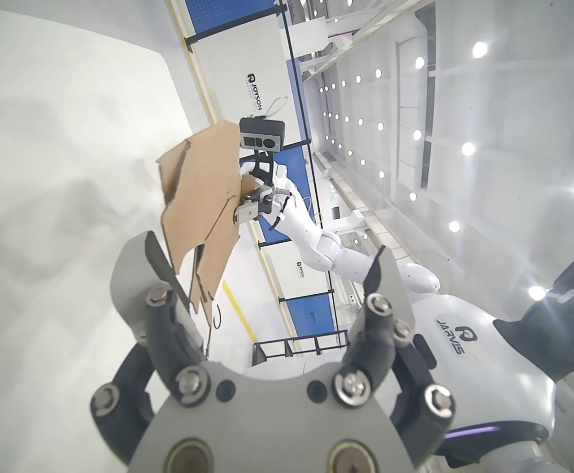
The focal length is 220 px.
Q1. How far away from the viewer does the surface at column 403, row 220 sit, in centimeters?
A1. About 537 cm

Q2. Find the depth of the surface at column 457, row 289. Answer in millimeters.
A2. About 4103 mm

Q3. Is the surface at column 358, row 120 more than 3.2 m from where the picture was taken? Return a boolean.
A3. True

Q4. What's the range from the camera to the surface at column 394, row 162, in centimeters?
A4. About 518 cm

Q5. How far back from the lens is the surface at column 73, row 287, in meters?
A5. About 0.22 m

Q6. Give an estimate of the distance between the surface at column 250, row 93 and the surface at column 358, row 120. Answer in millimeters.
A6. About 4741 mm

